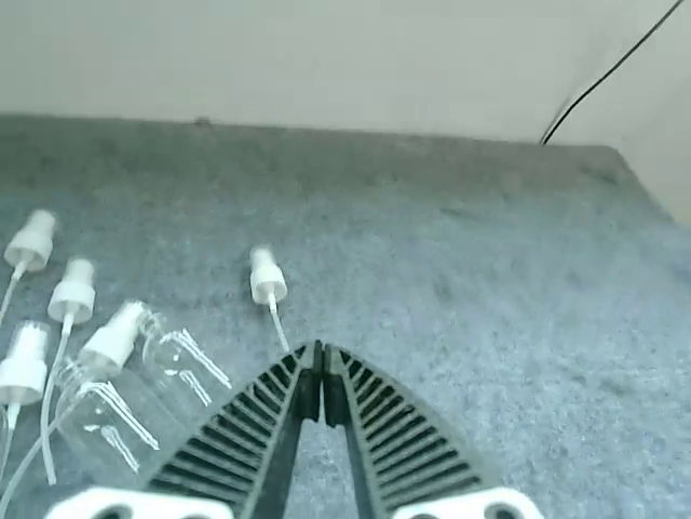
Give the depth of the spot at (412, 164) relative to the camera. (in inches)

19.0in

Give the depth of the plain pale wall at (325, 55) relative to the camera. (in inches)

17.7in

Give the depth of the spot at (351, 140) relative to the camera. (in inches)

19.6in

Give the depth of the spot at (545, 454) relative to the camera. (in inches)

11.3in

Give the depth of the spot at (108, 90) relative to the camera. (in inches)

17.1in

